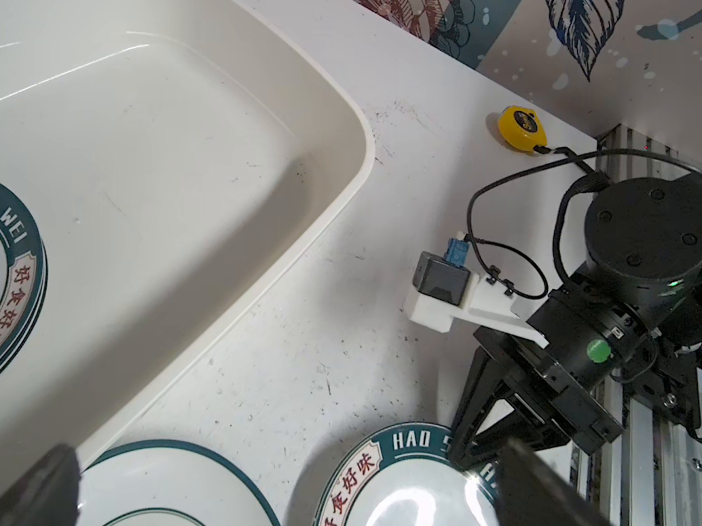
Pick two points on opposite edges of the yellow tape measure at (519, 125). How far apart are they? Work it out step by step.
Real span ≈ 6.0 cm
Edge pixels: (509, 106), (532, 151)
Span in the image = √((532 − 509)² + (151 − 106)²) = 51 px
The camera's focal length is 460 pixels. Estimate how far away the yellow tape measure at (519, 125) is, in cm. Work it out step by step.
Distance = focal length × real span ÷ span in the image = 460 × 6.0 ÷ 51 = 54.1 cm
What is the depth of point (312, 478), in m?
0.329
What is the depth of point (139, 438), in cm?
31.6
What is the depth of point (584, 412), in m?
0.288
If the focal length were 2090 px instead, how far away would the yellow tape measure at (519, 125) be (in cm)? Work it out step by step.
Distance = focal length × real span ÷ span in the image = 2090 × 6.0 ÷ 51 = 245.9 cm
